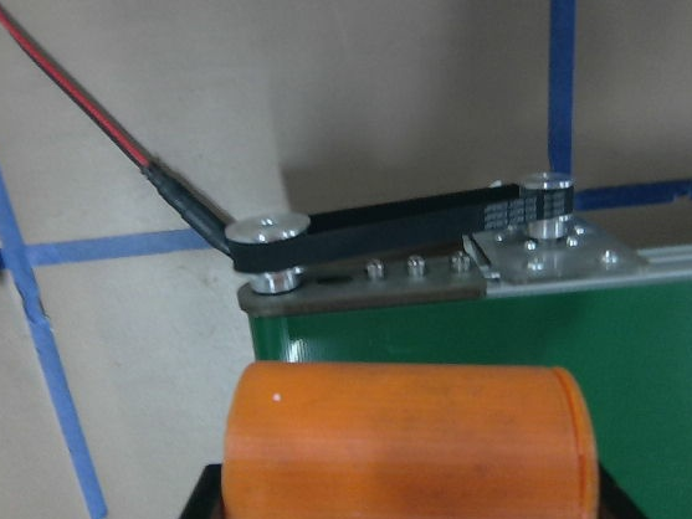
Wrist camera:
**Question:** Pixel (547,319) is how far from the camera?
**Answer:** about 190 millimeters

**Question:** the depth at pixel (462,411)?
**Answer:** about 127 millimeters

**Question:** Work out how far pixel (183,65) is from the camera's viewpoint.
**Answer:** about 230 millimeters

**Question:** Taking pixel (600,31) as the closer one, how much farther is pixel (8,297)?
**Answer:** about 36 millimeters

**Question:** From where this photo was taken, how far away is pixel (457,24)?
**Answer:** about 226 millimeters

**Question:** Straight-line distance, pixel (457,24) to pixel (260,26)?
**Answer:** about 77 millimeters

